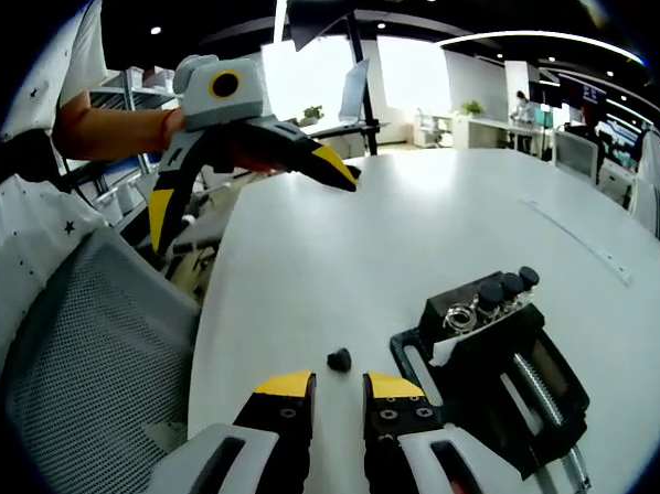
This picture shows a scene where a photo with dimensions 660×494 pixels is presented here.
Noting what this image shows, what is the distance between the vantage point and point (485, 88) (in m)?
3.683

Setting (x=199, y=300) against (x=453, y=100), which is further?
(x=453, y=100)

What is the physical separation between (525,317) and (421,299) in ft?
0.341

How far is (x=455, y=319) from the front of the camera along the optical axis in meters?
0.129

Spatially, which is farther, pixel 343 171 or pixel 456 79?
pixel 456 79

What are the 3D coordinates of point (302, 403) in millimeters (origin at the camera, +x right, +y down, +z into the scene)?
(-11, 60, 76)

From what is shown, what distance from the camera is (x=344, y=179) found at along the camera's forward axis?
18.2 centimetres

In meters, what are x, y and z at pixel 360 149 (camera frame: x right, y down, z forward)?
(0.146, -0.480, 1.073)

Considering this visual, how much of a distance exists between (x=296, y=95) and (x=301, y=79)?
0.316 meters

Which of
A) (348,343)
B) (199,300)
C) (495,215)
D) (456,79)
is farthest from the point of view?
(456,79)

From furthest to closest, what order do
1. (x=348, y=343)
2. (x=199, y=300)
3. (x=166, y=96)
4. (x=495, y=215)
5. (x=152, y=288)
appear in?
(x=166, y=96) > (x=199, y=300) > (x=495, y=215) > (x=152, y=288) > (x=348, y=343)

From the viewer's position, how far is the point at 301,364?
170 mm

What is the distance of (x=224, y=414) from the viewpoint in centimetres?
13.5

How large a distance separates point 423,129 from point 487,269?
434.3 centimetres

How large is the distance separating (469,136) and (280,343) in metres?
3.981

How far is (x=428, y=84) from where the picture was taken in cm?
371.0

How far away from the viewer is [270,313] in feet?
0.728

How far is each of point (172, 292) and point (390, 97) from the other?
16.167 ft

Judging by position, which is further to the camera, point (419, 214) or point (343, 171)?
point (419, 214)

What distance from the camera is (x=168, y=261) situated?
1.563 meters

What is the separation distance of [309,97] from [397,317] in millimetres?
4290

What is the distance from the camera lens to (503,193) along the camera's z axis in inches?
15.06

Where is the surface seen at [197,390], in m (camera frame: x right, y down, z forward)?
(-0.118, 0.124, 0.152)
